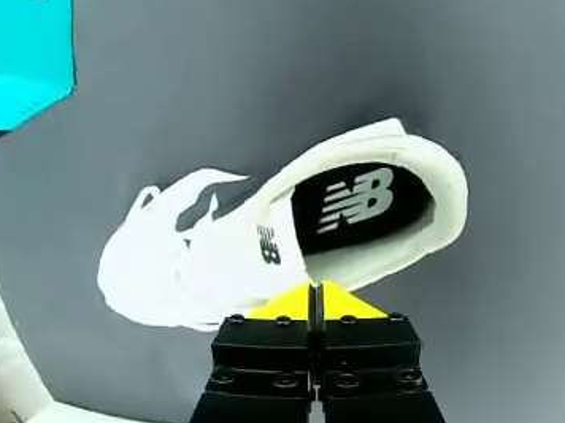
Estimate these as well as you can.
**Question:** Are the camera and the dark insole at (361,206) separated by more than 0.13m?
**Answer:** yes

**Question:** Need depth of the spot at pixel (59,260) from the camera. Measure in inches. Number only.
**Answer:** 12.7

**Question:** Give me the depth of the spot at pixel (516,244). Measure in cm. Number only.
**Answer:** 23.9

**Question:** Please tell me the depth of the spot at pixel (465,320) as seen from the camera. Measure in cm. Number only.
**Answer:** 25.9

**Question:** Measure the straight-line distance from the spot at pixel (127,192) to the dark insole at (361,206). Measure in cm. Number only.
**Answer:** 20.7

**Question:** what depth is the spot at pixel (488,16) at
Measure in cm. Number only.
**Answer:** 20.4

